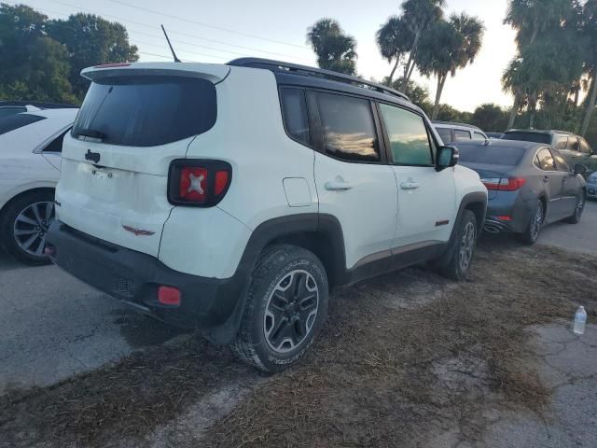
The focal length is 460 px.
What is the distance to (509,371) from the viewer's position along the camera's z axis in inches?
123

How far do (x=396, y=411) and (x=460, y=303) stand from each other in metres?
2.08

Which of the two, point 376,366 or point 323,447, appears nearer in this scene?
point 323,447

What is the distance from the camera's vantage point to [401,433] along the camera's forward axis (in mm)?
2402

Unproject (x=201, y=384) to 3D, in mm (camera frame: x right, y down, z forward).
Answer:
(-584, 959, 2740)

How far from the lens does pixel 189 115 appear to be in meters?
2.48

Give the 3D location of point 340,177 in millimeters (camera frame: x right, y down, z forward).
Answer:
(277, -308, 3049)

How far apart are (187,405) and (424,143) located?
9.84 feet

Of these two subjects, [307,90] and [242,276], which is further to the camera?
[307,90]

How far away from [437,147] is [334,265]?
189 cm

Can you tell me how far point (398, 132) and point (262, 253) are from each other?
1807 mm

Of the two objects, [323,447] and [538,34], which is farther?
[538,34]

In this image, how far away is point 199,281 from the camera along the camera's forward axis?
237cm

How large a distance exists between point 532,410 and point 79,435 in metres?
2.49

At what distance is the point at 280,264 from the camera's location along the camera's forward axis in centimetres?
273

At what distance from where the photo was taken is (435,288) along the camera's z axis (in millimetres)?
4758

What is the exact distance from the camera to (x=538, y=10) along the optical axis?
31.2 m

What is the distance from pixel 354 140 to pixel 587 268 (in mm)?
4456

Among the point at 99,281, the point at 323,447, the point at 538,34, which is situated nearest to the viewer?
the point at 323,447

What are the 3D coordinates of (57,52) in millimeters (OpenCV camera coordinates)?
(-27155, -19277, 51469)

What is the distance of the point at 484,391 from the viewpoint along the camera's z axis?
2867 millimetres

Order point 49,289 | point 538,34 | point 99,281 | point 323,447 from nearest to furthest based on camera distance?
1. point 323,447
2. point 99,281
3. point 49,289
4. point 538,34

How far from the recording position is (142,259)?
2.46 metres
